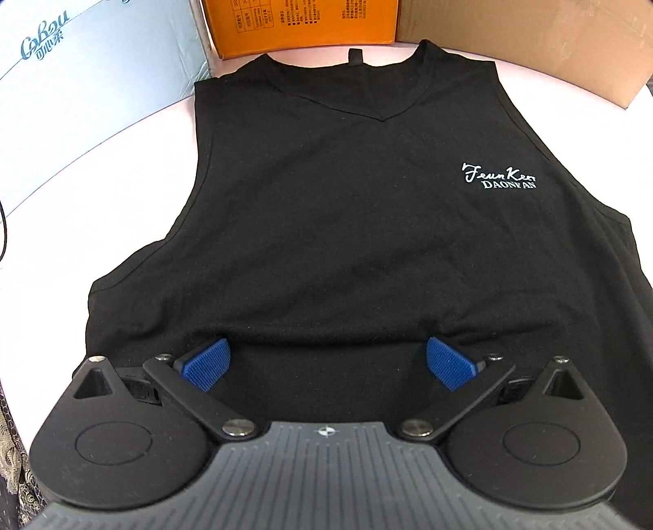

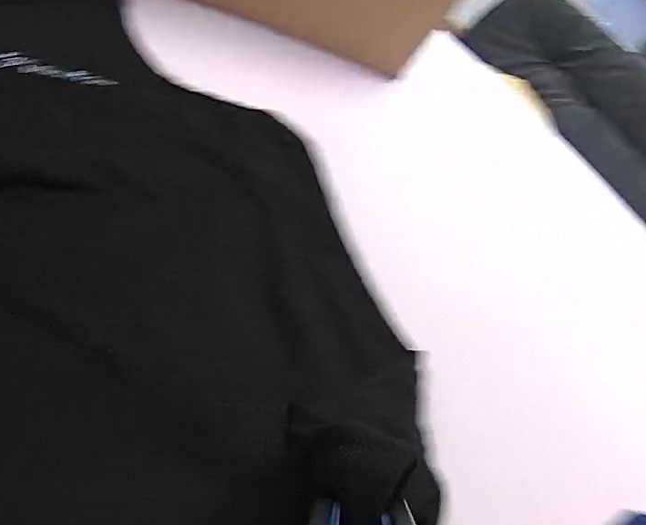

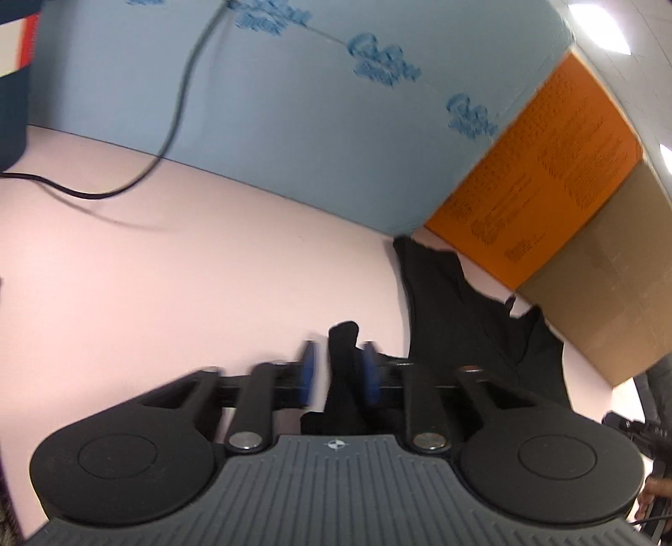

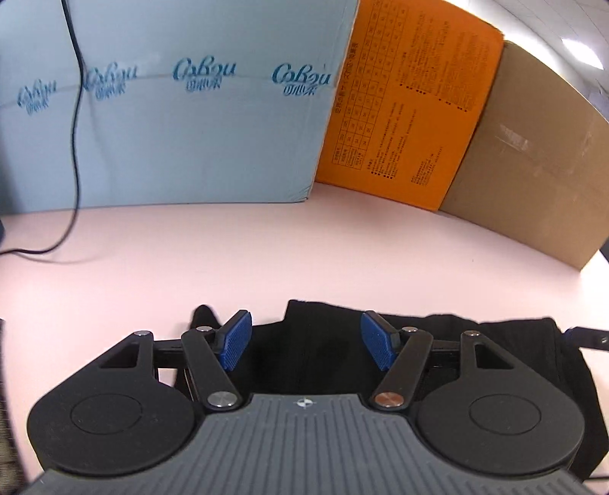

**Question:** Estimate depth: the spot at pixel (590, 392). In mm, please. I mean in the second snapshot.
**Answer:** 374

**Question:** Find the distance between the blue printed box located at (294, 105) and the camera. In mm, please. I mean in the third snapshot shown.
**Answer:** 202

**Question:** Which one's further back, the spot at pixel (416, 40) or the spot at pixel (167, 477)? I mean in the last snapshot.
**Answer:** spot at pixel (416, 40)

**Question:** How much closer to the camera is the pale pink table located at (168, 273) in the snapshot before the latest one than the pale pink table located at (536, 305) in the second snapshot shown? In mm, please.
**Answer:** 257

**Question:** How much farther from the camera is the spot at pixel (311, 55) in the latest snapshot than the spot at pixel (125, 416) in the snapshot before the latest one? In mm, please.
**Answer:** 160

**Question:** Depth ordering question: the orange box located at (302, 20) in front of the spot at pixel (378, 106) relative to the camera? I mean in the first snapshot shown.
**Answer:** no

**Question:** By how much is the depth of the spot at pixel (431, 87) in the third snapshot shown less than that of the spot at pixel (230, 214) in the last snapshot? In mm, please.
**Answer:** 121

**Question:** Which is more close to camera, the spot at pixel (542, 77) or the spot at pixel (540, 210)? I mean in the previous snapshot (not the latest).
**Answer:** spot at pixel (542, 77)

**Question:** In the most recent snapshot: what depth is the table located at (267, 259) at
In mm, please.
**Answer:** 273

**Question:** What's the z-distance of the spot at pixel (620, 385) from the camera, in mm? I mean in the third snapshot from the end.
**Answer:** 405

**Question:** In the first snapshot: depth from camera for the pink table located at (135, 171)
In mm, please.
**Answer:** 212

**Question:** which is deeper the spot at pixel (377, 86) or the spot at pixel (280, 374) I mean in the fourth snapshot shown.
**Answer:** spot at pixel (377, 86)

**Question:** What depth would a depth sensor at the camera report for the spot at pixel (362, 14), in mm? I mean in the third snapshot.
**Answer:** 148

